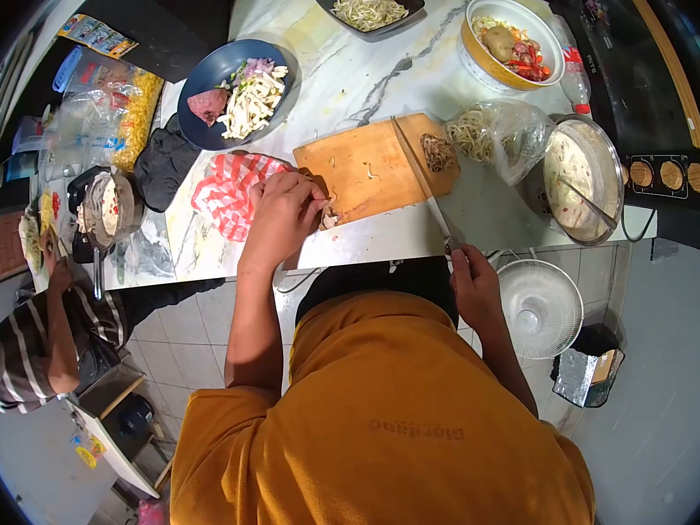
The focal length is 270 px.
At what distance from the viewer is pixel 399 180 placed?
1.234 feet

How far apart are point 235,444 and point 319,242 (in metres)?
0.307

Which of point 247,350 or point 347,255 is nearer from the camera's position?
point 247,350

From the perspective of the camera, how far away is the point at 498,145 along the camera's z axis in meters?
0.248

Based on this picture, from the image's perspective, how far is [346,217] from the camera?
394 millimetres

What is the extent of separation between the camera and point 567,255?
196.6cm

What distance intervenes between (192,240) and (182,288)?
32.13 inches

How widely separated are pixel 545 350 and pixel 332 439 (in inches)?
45.08

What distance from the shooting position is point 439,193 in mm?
380

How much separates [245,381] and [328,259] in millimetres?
225

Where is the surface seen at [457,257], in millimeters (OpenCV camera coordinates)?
(142, -7, 339)

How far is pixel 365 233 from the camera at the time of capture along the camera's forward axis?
0.411m

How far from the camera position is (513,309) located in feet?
3.337

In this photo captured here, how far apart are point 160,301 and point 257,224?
940 mm

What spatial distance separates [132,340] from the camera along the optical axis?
5.293 ft

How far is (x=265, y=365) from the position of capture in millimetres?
343

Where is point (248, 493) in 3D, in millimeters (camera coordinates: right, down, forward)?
(-78, 172, 135)

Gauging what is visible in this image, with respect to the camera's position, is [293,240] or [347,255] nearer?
[293,240]

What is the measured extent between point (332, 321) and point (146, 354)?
2.158 metres

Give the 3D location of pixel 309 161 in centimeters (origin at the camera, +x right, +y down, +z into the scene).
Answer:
(-6.0, -14.9, 37.7)
